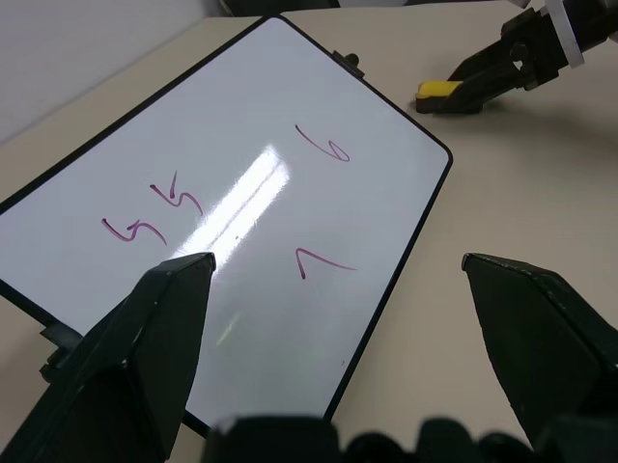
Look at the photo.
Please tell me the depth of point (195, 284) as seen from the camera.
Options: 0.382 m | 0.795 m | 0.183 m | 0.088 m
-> 0.088 m
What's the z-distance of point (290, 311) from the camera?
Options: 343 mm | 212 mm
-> 212 mm
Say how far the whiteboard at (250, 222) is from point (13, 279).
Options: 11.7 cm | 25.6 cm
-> 11.7 cm
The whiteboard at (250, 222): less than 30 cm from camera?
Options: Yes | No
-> Yes
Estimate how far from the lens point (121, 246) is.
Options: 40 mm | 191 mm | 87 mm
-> 191 mm
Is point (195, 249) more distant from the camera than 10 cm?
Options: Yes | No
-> Yes
